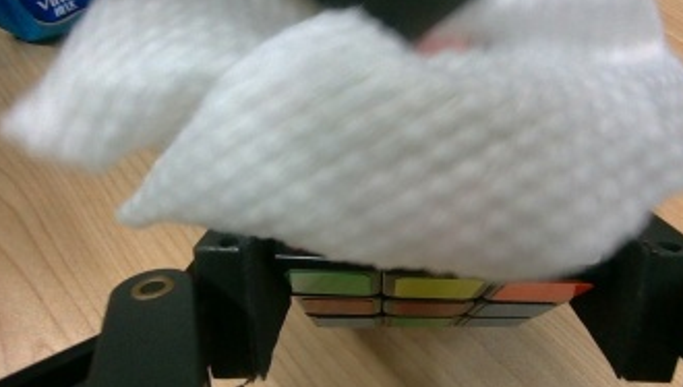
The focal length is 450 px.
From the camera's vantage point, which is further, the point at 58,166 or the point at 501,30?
the point at 58,166

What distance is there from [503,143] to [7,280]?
18.9cm

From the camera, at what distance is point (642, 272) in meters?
0.062

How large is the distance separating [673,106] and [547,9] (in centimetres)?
2.6

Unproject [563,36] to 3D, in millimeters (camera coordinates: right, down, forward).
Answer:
(36, -26, 70)

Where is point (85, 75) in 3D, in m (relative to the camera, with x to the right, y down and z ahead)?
(-0.038, -0.018, 0.069)

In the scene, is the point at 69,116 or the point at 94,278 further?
the point at 94,278

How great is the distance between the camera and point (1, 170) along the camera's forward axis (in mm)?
201

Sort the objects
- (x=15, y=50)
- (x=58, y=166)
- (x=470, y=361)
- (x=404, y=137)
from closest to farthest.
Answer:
1. (x=404, y=137)
2. (x=470, y=361)
3. (x=58, y=166)
4. (x=15, y=50)

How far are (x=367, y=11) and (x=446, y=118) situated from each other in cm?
2.0

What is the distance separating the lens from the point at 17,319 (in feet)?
0.553

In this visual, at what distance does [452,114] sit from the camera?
6.0 cm

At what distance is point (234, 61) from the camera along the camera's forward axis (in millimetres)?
66

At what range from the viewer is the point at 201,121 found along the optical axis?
6.6 cm

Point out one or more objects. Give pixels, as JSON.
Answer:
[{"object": "puzzle cube", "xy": [429, 301]}]

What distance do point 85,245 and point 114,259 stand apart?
0.045 feet

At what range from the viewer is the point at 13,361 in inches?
6.36

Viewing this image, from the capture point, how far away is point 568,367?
0.159m
